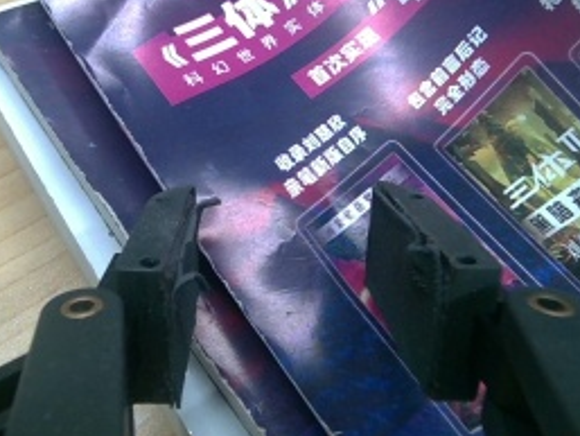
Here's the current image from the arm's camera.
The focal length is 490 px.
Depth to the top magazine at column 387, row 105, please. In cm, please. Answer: 13.3 centimeters.
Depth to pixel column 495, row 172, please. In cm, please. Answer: 12.6 centimeters.
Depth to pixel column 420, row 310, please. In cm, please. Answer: 8.0 centimeters.
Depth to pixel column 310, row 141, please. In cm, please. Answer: 11.9 centimeters.
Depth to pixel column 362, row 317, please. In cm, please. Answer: 9.8 centimeters.
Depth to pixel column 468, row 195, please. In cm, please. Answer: 11.8 centimeters.
